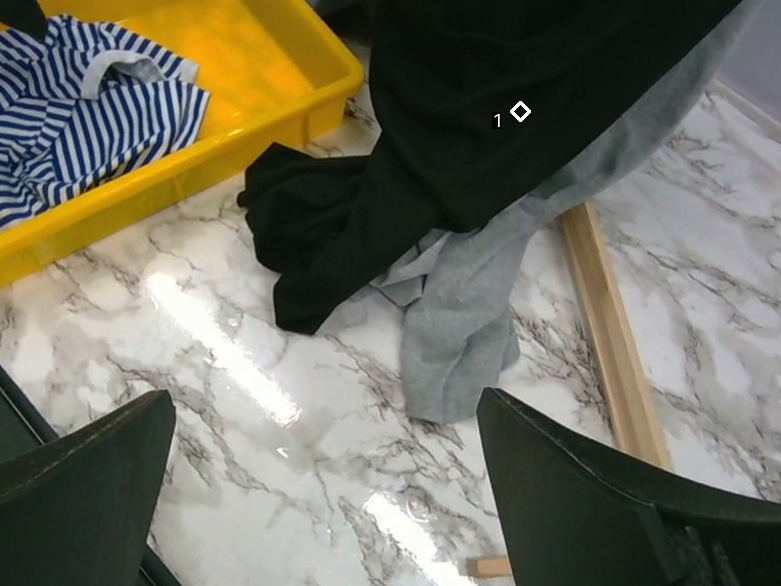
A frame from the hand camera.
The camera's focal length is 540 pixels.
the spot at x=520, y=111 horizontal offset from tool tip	Right: 126 mm
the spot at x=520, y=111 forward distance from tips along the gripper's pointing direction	262 mm
